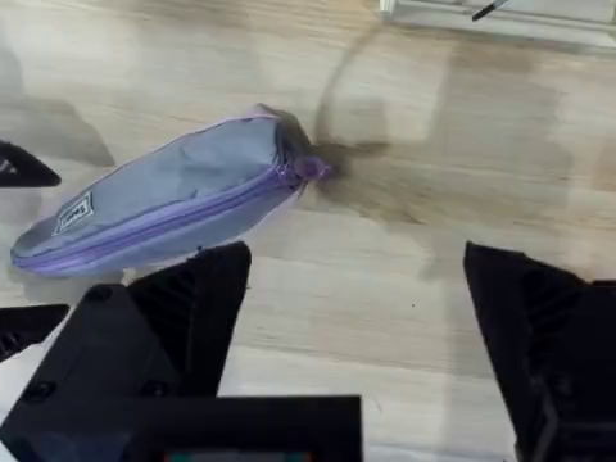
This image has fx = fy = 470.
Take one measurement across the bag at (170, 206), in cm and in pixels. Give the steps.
True span ≈ 22.0 cm
Endpoints: (38, 272), (305, 139)
Apparent span = √((305 - 38)² + (272 - 139)²) = 298 px
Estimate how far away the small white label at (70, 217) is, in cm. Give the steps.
True span ≈ 3.4 cm
Endpoints: (55, 229), (91, 202)
Apparent span = √((91 - 55)² + (229 - 202)²) = 45 px
Depth = focal length × true span / apparent span = 470 × 3.4 / 45 = 35.5 cm
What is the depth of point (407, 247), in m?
0.396
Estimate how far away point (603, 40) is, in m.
0.335
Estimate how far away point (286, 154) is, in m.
0.333
